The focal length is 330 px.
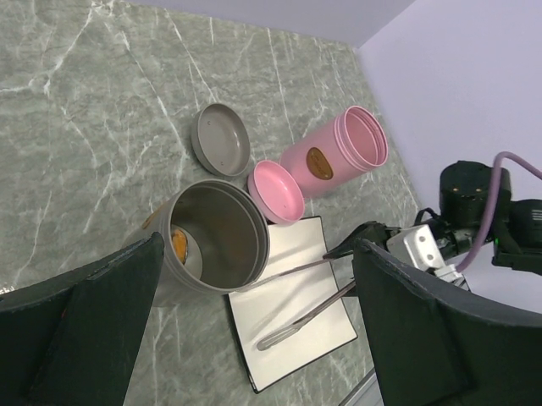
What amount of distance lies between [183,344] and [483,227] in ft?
1.240

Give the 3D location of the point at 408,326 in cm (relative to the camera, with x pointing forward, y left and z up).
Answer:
(8.9, -3.8, -3.3)

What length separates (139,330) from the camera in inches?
4.91

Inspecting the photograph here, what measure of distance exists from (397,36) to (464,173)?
26.64 inches

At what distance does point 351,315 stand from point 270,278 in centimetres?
19.9

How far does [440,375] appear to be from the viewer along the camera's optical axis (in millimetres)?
73

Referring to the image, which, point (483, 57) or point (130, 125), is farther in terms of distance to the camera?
point (483, 57)

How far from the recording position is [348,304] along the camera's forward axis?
597 mm

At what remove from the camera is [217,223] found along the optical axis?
1.251 feet

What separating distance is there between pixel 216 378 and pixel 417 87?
849mm

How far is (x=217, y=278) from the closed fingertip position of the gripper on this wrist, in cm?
24.6

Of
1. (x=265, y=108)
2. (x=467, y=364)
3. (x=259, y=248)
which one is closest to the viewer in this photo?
(x=467, y=364)

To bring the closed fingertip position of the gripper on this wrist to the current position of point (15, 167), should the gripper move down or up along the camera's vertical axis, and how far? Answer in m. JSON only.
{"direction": "up", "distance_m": 0.058}

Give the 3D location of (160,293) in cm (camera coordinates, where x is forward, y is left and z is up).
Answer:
(33.0, 10.9, -8.8)

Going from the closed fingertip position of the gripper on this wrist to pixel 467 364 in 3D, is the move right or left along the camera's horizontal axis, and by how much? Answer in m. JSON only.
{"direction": "right", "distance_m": 0.044}

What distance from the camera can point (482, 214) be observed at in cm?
36.8

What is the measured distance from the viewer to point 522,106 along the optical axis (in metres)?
0.734

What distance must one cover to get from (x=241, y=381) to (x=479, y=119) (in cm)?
79.1

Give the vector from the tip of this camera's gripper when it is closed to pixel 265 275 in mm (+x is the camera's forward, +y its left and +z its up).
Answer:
(340, 1, -86)

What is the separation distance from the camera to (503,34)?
731 mm

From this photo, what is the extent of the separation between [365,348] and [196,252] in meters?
0.361

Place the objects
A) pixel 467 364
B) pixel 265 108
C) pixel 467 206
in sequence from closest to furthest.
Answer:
1. pixel 467 364
2. pixel 467 206
3. pixel 265 108

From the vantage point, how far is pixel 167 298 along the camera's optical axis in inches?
13.53

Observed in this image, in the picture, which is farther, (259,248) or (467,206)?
(467,206)

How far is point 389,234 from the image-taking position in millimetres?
401

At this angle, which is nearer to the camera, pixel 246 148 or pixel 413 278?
pixel 413 278

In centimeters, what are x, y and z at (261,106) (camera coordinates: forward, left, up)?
(62.1, 1.6, 18.4)
